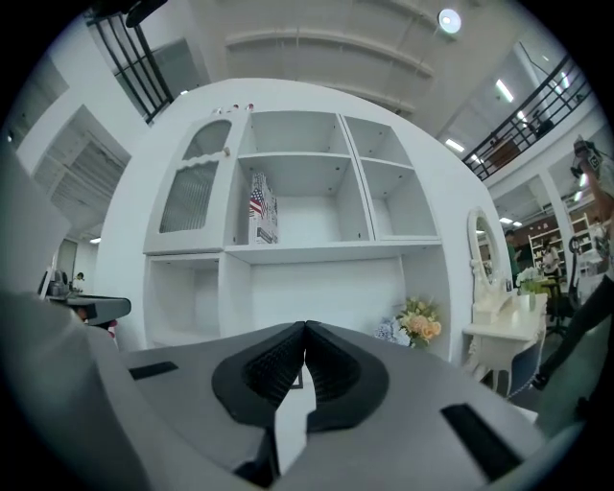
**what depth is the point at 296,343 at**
3.7 in

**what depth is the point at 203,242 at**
12.8 in

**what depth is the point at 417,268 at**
20.8 in

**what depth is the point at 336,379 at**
2.6 in

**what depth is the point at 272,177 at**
20.9 in

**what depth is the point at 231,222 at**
15.3 in

